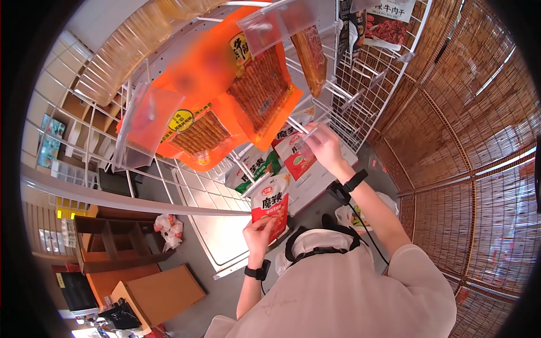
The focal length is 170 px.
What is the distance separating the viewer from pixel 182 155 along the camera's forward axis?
0.878ft

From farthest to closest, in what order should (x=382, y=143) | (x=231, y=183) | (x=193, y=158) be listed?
(x=382, y=143) → (x=231, y=183) → (x=193, y=158)

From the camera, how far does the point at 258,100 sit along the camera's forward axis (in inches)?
11.44

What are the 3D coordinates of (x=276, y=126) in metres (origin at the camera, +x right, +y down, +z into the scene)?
(-0.017, -0.103, 0.369)

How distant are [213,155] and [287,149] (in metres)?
0.192

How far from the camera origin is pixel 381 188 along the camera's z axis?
1.398 m

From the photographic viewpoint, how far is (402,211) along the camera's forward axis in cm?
119.1

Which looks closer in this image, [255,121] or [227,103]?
[227,103]

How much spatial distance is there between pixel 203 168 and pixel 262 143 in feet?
0.441

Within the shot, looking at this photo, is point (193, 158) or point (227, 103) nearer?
point (227, 103)

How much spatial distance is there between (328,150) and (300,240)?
0.313 metres

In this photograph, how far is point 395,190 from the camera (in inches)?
51.69

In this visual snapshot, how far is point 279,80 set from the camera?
317mm

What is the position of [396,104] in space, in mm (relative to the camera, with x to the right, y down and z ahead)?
(663, -410, 807)

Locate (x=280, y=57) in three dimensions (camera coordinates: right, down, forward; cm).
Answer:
(-0.7, -22.7, 28.3)

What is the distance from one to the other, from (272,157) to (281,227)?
25.2cm

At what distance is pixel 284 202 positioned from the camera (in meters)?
0.559

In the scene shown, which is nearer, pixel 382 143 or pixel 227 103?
pixel 227 103

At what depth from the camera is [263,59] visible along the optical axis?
0.244 meters

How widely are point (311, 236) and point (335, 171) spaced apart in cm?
24.6

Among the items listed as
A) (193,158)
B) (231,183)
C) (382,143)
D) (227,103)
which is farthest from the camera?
(382,143)

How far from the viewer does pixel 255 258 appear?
0.442m

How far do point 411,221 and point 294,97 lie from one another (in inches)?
49.42
